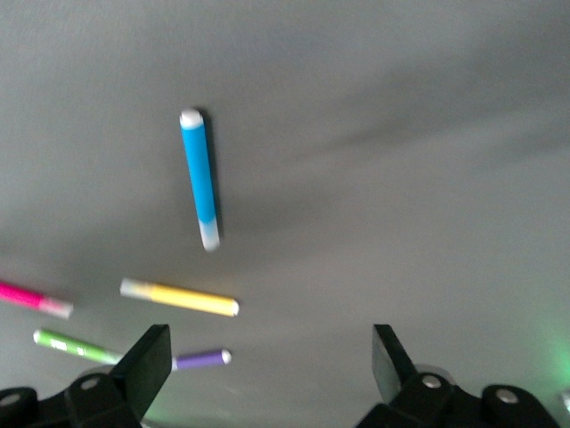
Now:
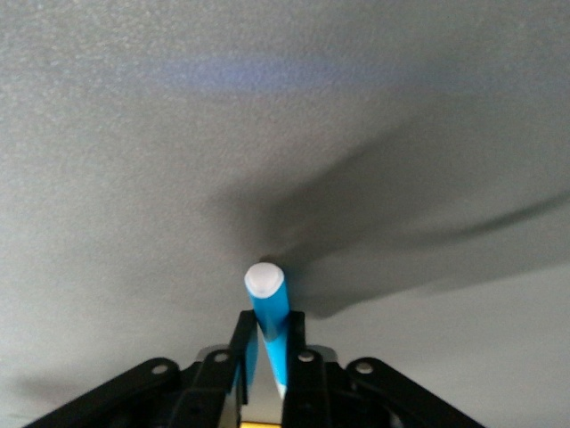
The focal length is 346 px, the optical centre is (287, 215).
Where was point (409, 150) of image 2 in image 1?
[277, 46]
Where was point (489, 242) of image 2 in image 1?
[320, 117]
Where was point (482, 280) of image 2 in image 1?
[320, 147]
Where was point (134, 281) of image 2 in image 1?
[112, 115]
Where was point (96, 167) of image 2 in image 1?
[111, 21]
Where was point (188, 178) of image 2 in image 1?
[163, 40]
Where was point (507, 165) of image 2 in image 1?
[323, 65]
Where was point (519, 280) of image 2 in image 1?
[339, 150]
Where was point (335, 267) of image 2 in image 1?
[238, 122]
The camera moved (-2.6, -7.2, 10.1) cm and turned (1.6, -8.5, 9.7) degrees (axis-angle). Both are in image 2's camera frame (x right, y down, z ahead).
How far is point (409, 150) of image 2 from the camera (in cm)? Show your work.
Same point in image 1: (277, 46)
Lens distortion: small
Corrected for the turn = (277, 46) rotated by (-1.6, 8.5, -9.7) degrees = (301, 57)
Disparity in x = 301 - 409 = -108 px
Pixels from centre = 301 - 287 = 14 px
Depth = (focal length * move right - pixels from centre * move ahead) / disparity = (346 * (-2.6) - 14 * 10.1) / (-108) = (-899.6 - 141.4) / (-108) = -1041 / (-108) = 9.6 cm
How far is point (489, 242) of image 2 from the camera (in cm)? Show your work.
Same point in image 1: (320, 117)
Lens distortion: small
Corrected for the turn = (320, 117) rotated by (-1.6, 8.5, -9.7) degrees = (356, 117)
Disparity in x = 356 - 489 = -133 px
Pixels from centre = 356 - 287 = 69 px
Depth = (focal length * move right - pixels from centre * move ahead) / disparity = (346 * (-2.6) - 69 * 10.1) / (-133) = (-899.6 - 696.9) / (-133) = -1596.5 / (-133) = 12.0 cm
